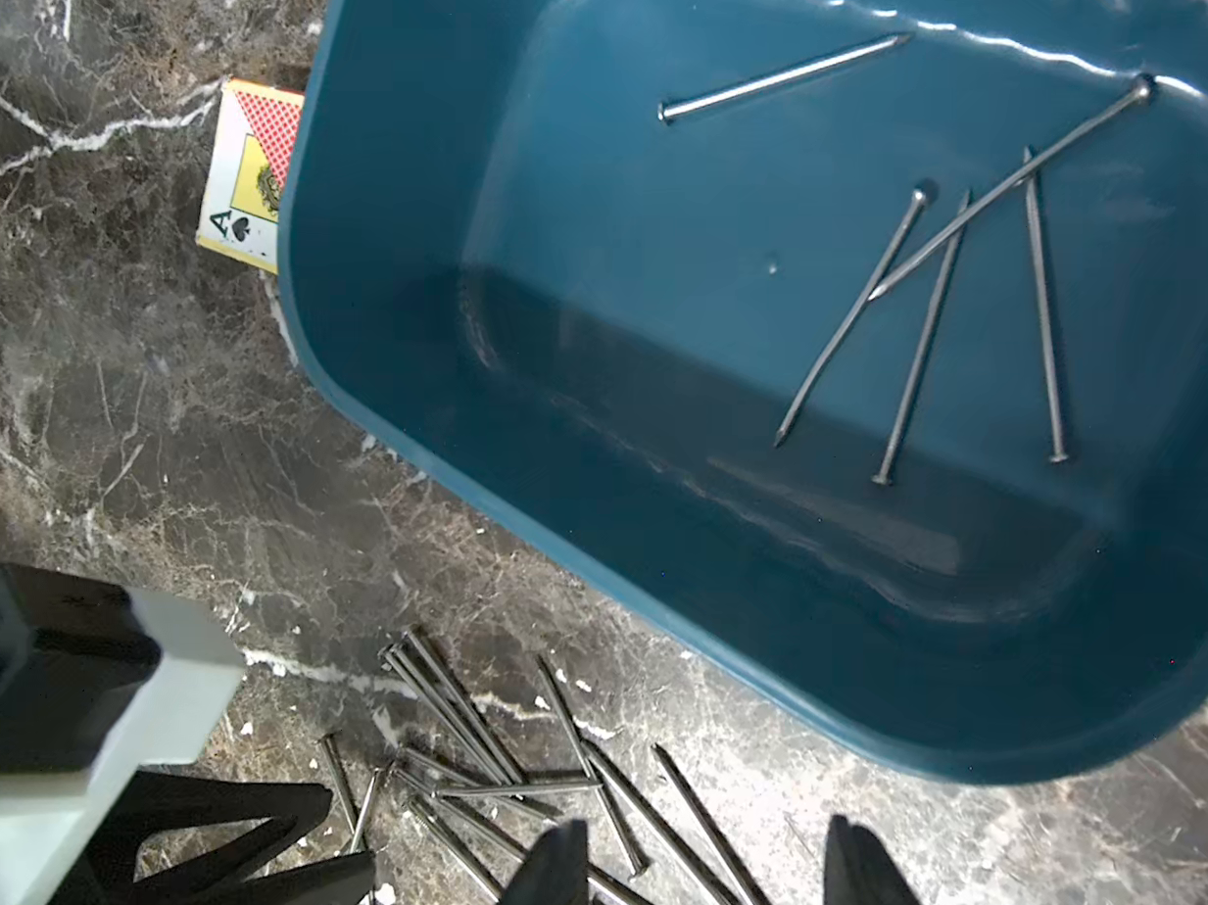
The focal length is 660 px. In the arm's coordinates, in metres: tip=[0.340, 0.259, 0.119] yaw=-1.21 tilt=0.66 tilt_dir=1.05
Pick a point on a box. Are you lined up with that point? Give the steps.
Box: at (419, 177)
Spot straight below the gripper: (860, 678)
Gap right in the picture ≈ -0.133 m
Gap up in the picture ≈ 0.143 m
Picture right, in the arm's axes = (cos(yaw), sin(yaw)) = (cos(-1.21), sin(-1.21)) = (0.353, -0.936)
Picture up, in the arm's axes = (-sin(yaw), cos(yaw)) = (0.936, 0.353)
Move = gap right × picture right + gap up × picture up = -0.133 × (0.353, -0.936) + 0.143 × (0.936, 0.353) = (0.087, 0.175) m
Target = tip + move = (0.340, 0.259) + (0.087, 0.175) = (0.427, 0.434) m
Length of the move = √(0.087² + 0.175²) = 0.195 m
Lined up (within 0.02 m)? 0.195 ≥ 0.02, so no
